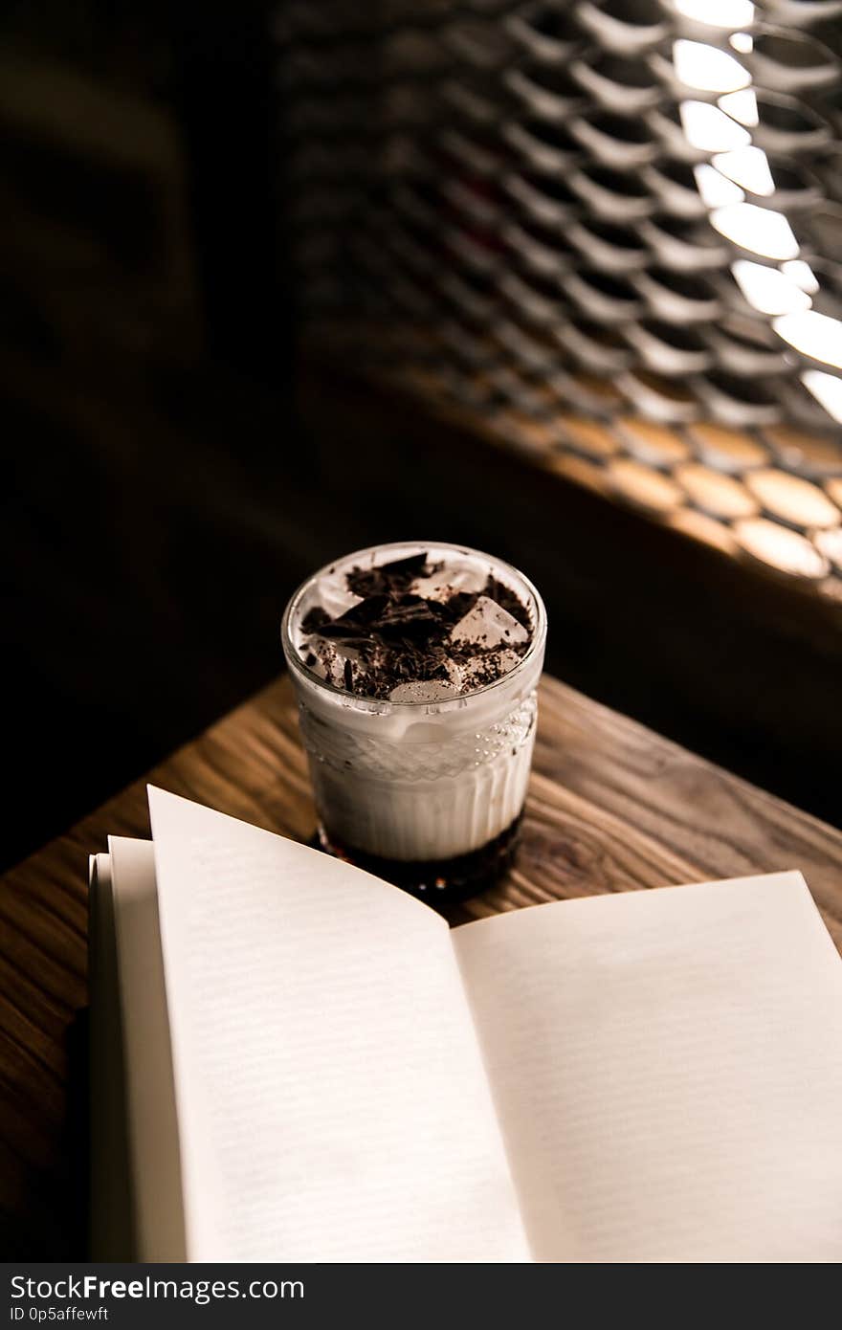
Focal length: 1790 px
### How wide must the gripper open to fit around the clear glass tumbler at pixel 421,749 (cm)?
7.2 cm

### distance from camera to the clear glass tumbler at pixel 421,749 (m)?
0.555 m

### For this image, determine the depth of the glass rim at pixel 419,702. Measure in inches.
21.4 in

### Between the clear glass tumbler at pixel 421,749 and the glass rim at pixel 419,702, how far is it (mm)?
19 mm

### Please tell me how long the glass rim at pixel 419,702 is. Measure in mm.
82 mm

